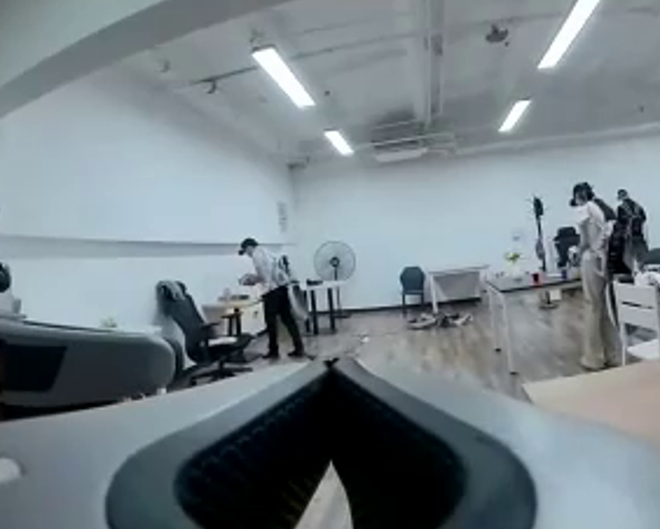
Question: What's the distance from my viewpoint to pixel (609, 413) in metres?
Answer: It's roughly 0.74 meters from the lens.

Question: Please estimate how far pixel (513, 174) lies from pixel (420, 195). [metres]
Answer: They're about 1.54 meters apart.

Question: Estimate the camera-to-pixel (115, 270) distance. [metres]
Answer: 2.90 meters, roughly.

